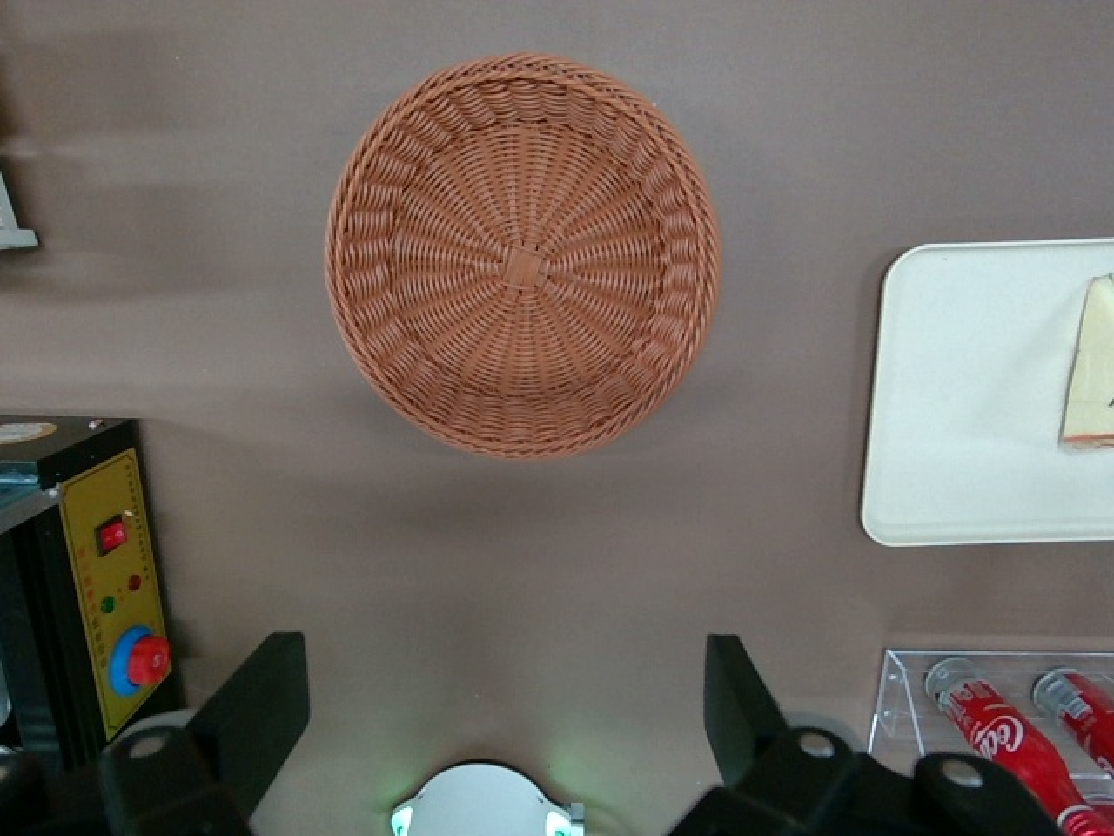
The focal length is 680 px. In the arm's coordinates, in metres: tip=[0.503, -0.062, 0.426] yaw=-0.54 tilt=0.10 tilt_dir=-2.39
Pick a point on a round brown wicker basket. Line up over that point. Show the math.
Round brown wicker basket: pixel (524, 253)
Spot straight below the gripper: (557, 362)
Gap right in the image ~ -0.024 m
Gap up in the image ~ 0.089 m
Image right, in the arm's axes = (cos(yaw), sin(yaw)) = (cos(-0.54), sin(-0.54)) = (0.858, -0.514)
Image up, in the arm's axes = (-sin(yaw), cos(yaw)) = (0.514, 0.858)
Move = gap right * image right + gap up * image up = -0.024 * (0.858, -0.514) + 0.089 * (0.514, 0.858) = (0.025, 0.089) m
Target = tip + move = (0.503, -0.062) + (0.025, 0.089) = (0.528, 0.027) m
Length of the move = sqrt(0.025**2 + 0.089**2) = 0.092 m
Lined up before the move (within 0.02 m)? 0.092 >= 0.02, so no
